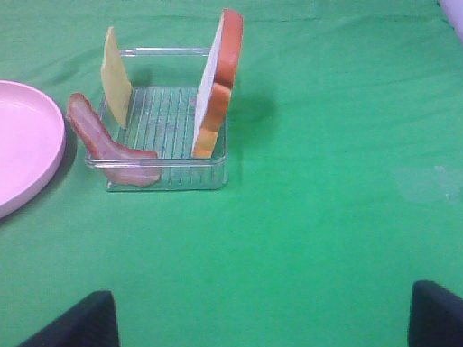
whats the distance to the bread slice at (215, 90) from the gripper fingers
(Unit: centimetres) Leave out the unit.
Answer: 32.9
